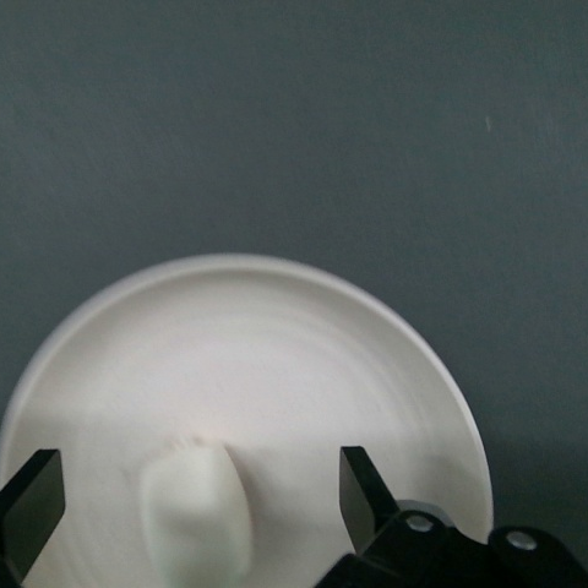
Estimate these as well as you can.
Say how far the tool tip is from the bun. 53 millimetres
